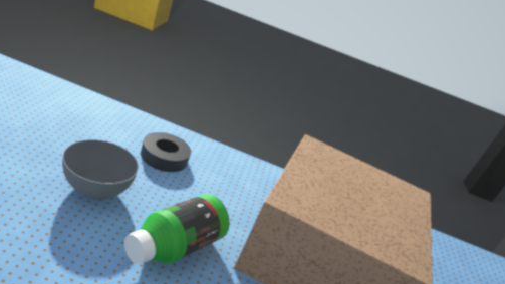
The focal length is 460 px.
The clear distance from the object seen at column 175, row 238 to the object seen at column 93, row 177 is 49 mm.
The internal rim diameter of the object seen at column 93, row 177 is 79 mm.
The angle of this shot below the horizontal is 27°.
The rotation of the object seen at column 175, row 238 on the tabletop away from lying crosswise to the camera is 49°.
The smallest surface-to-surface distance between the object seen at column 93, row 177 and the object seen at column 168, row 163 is 53 mm.
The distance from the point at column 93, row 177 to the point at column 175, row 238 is 153 mm.
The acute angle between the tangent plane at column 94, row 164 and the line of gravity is 39°.
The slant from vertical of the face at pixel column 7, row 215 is 90°.
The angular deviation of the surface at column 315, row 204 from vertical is 90°.
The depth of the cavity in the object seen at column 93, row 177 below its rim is 35 mm.
